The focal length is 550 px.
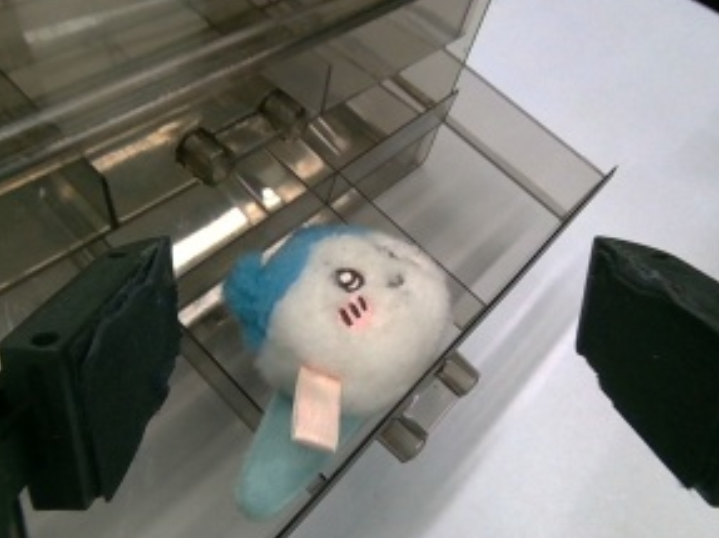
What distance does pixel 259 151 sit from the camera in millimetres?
139

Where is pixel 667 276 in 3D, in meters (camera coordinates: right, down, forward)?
(0.047, 0.001, 0.084)

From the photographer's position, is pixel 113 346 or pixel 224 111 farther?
pixel 224 111

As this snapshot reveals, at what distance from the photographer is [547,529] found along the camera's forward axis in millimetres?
182

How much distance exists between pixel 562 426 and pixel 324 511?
0.094m

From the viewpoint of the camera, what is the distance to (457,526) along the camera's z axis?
0.578ft

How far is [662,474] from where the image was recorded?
201 millimetres

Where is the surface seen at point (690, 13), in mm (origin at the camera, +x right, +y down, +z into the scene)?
(251, -194, 416)

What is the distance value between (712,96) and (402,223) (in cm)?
25.5

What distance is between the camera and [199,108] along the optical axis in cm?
12.3

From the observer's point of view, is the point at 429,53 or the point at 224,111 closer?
the point at 224,111

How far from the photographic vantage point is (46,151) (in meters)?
0.100

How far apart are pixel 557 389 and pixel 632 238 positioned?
0.099 metres

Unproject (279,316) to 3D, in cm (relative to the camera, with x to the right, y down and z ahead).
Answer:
(-1.9, 1.1, 12.9)

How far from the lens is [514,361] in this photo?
0.705ft

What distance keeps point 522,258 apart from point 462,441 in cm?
9.1

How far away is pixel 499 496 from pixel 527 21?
306 millimetres

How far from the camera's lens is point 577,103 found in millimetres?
320

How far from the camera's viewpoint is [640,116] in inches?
12.85

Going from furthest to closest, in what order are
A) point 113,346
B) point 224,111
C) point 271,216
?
point 271,216 > point 224,111 > point 113,346

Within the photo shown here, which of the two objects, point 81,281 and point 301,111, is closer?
point 81,281

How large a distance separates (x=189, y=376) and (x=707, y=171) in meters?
0.297

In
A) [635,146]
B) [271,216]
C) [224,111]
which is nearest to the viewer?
[224,111]
